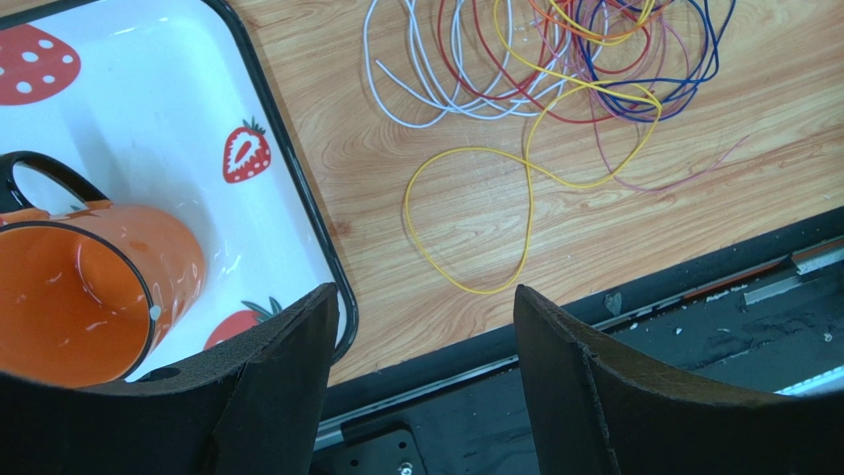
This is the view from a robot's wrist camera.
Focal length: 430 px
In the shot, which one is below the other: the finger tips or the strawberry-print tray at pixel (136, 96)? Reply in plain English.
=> The finger tips appear below the strawberry-print tray at pixel (136, 96) in the shot.
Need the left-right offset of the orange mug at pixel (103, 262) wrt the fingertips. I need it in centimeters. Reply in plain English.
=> Estimate: 21.0 cm to the left.
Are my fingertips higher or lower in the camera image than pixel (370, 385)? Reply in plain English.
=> In the camera image, the fingertips appear higher than pixel (370, 385).
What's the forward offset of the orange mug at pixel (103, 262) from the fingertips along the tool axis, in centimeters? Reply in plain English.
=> 8.2 cm.
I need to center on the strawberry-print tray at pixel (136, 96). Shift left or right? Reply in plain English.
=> Pretty sure it's left.
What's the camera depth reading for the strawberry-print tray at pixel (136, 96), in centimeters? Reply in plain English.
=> About 26.4 cm from the camera.
